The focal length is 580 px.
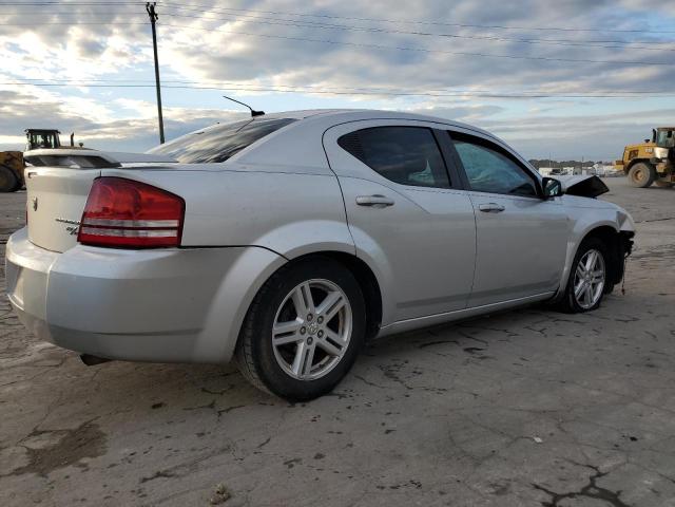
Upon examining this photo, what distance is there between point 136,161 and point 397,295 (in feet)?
5.22

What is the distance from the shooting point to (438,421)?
2.80m

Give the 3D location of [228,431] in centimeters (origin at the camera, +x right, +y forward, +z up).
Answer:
(-51, 274, -83)

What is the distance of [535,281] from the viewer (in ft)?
14.3

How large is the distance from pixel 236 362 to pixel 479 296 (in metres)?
1.80

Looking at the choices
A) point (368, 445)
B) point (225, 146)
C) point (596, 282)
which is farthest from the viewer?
point (596, 282)

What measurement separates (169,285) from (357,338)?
3.69ft

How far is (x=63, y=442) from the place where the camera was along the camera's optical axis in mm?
2654

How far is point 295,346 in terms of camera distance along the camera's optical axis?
305 centimetres

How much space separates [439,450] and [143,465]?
49.1 inches

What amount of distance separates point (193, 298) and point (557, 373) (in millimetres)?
2197

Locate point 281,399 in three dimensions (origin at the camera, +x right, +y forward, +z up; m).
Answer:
(-0.29, 3.04, -0.76)

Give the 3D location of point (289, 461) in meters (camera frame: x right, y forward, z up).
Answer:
(-0.20, 2.45, -0.87)

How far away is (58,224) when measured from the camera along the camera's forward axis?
9.22ft

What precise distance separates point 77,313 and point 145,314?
29cm

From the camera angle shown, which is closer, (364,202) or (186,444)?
(186,444)

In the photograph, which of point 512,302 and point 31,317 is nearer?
point 31,317

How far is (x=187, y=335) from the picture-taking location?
2664 mm

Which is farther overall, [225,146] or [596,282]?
[596,282]

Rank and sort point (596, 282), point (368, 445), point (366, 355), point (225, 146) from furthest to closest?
point (596, 282) → point (366, 355) → point (225, 146) → point (368, 445)

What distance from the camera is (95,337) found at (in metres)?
2.54

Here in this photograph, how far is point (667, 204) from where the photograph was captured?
1920 cm

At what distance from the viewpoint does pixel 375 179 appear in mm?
3336
